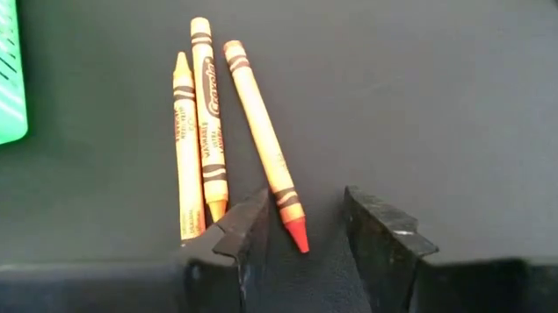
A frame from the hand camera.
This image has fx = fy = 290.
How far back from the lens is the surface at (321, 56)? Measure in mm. 132 millimetres
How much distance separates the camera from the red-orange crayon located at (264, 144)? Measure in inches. 4 inches
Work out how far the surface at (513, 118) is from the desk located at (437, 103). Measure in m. 0.03 metres
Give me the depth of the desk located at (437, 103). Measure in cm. 13 centimetres
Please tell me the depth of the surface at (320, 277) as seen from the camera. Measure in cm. 11 centimetres
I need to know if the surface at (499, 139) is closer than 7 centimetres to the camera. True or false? false
